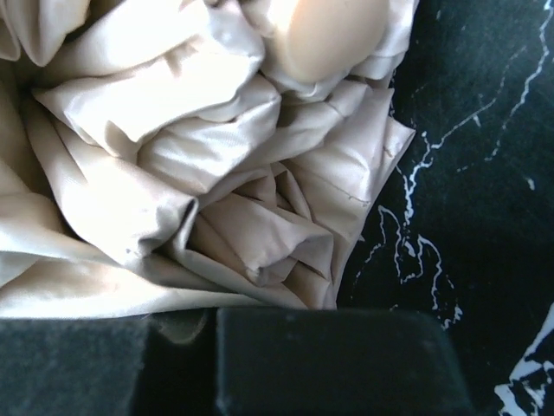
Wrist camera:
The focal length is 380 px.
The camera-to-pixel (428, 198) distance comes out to 9 cm.
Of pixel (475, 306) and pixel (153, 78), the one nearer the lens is pixel (153, 78).
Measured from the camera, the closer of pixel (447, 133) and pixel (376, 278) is pixel (447, 133).
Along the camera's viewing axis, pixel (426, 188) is 9 cm out.
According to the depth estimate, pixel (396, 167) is 10 cm from the camera.
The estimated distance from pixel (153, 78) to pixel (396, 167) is 6 cm.
